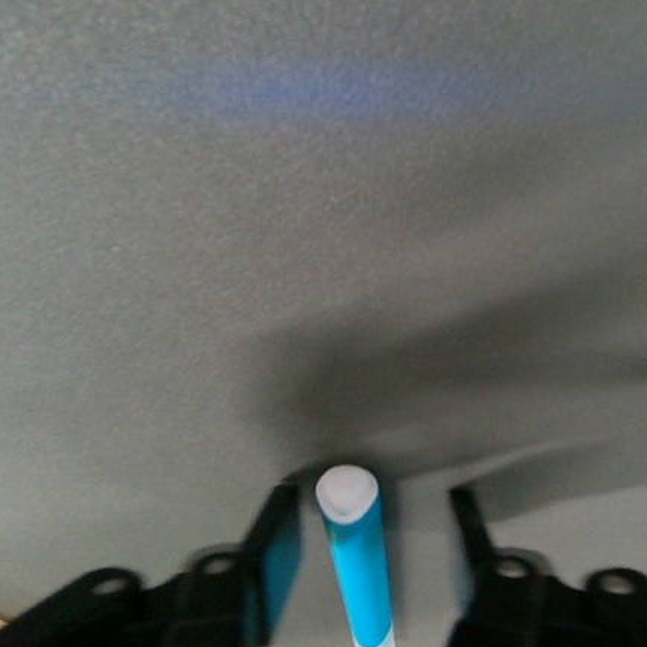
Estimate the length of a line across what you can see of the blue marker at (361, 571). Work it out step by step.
Physical span ≈ 1.3 cm
Opposite edges: (337, 574), (386, 569)
Span in pixels = √((386 − 337)² + (574 − 569)²) = 49 px
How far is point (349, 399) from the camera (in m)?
0.121
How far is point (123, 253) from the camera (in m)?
0.098
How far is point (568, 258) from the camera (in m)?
0.094
